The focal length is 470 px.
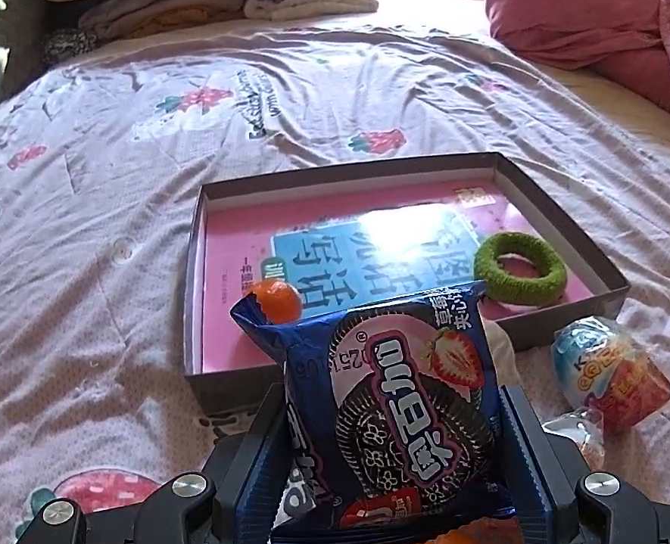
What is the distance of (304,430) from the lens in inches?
3.91

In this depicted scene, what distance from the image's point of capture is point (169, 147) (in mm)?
530

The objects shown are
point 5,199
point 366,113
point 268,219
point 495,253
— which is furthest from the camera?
point 366,113

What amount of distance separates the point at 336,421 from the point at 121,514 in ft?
0.166

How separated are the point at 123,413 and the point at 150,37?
3.715ft

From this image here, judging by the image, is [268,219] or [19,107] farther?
[19,107]

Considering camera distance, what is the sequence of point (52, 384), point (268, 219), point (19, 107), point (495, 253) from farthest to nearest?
point (19, 107)
point (268, 219)
point (495, 253)
point (52, 384)

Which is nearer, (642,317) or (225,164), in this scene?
(642,317)

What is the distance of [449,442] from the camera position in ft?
0.329

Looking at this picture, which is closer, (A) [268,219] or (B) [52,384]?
(B) [52,384]

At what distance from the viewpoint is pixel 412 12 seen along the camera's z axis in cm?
116.8

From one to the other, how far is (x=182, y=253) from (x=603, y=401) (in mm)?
333

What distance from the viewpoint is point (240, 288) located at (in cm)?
34.9

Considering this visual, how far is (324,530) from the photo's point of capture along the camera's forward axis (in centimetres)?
9.5

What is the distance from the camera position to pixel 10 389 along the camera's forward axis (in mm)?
271

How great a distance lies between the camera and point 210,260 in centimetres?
37.7

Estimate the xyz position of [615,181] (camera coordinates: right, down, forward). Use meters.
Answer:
(0.320, -0.107, 0.463)

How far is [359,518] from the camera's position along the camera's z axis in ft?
0.306

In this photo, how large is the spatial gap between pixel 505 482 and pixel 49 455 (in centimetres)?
26.8

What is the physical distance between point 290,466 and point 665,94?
0.922 meters

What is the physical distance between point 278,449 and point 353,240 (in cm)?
29.6

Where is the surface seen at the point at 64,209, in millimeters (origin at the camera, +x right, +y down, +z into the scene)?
(-294, -66, 441)

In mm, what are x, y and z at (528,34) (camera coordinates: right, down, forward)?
(389, -502, 824)
